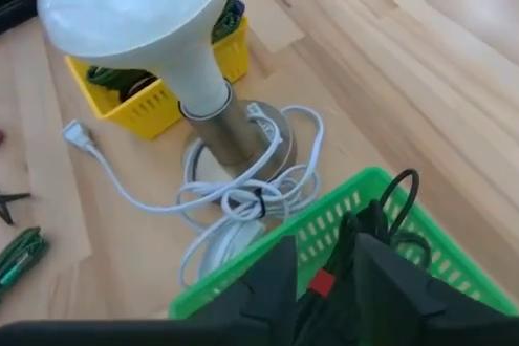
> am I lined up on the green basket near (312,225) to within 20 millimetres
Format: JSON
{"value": false}
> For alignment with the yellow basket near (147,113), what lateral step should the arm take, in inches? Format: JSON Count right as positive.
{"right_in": -5.6}
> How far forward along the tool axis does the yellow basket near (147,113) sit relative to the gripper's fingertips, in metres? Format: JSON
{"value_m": 0.207}
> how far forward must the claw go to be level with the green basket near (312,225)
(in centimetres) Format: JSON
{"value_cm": 10.1}
